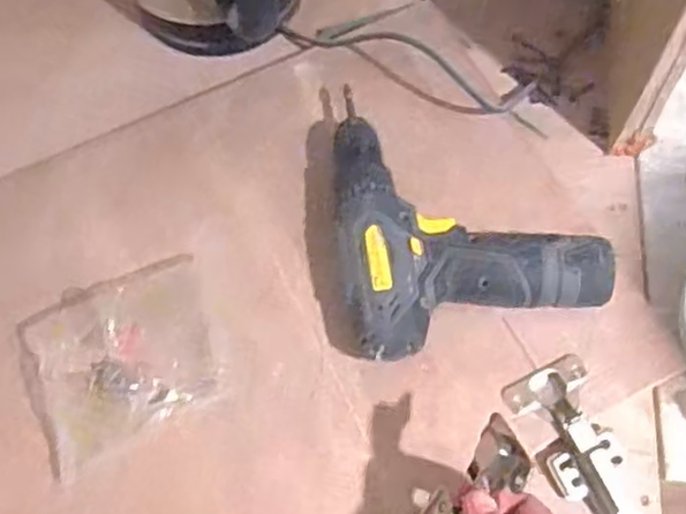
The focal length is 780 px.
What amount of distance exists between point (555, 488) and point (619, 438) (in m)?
0.060

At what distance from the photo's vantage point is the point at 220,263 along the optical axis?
58.5cm

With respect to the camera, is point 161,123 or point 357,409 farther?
point 161,123

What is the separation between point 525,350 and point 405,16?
1.039 feet

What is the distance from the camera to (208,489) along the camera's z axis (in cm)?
52.5

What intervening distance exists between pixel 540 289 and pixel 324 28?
0.332 m

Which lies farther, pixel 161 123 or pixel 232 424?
pixel 161 123

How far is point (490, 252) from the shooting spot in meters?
0.537

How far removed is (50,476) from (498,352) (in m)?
0.320

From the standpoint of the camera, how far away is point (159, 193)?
61.6 cm

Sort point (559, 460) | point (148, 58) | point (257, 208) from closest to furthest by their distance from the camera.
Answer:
point (559, 460)
point (257, 208)
point (148, 58)

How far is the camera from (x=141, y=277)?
56.8 cm

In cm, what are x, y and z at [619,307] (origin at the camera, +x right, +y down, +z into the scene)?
(20.4, 3.7, 56.6)

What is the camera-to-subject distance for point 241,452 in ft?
1.746

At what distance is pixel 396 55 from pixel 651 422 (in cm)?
36.0

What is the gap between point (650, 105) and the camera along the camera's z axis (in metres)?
0.576

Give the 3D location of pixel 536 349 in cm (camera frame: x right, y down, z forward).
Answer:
(13.9, 6.7, 55.1)

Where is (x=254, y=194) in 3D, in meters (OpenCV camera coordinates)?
(-0.069, -0.049, 0.612)

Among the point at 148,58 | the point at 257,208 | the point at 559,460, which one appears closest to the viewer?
the point at 559,460

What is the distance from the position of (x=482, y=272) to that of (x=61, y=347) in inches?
11.63

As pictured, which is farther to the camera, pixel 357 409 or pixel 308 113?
pixel 308 113

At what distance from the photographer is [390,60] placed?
66.7cm

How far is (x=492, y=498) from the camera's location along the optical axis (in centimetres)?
43.6
